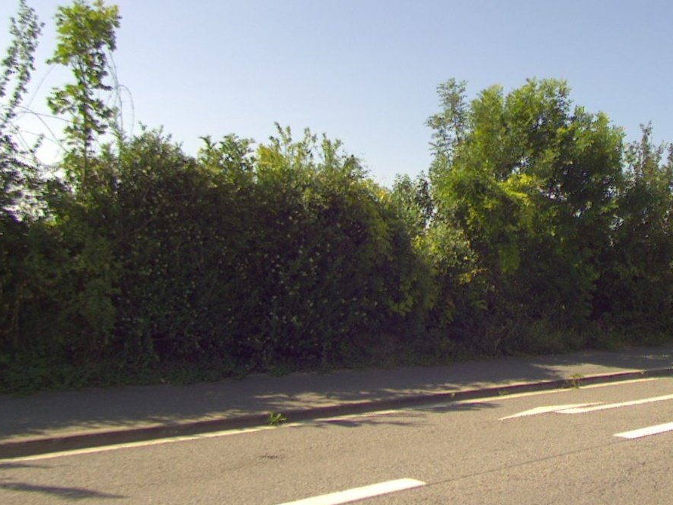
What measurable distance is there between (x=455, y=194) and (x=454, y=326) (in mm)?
2574

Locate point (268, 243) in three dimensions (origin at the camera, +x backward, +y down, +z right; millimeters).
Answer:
(-11788, -120, -1042)

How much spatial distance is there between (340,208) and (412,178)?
5550mm

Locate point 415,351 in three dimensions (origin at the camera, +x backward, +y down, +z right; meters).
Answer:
(-13.50, 1.74, 1.45)

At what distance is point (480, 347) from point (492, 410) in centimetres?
528

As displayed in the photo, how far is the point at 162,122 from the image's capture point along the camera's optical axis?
36.1 feet

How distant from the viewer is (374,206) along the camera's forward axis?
41.6 feet

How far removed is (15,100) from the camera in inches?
386

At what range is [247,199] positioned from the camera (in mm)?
11676

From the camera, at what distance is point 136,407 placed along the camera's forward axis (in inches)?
350

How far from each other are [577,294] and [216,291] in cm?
925

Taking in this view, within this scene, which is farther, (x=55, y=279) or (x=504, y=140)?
(x=504, y=140)

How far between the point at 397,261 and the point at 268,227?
2479 mm

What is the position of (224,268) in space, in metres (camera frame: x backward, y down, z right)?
(-11.48, 0.24, -1.67)

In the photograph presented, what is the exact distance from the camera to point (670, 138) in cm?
1907

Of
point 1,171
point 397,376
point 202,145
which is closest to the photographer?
point 1,171

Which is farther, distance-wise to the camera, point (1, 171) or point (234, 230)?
point (234, 230)

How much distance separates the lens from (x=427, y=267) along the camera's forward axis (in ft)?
45.2

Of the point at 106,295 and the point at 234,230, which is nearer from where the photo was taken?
the point at 106,295

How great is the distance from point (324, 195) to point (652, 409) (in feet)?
19.2

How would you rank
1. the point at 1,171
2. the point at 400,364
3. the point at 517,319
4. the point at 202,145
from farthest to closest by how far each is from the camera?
the point at 517,319 → the point at 400,364 → the point at 202,145 → the point at 1,171

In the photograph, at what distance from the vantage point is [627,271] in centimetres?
1797

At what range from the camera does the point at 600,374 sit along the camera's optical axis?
42.2 ft
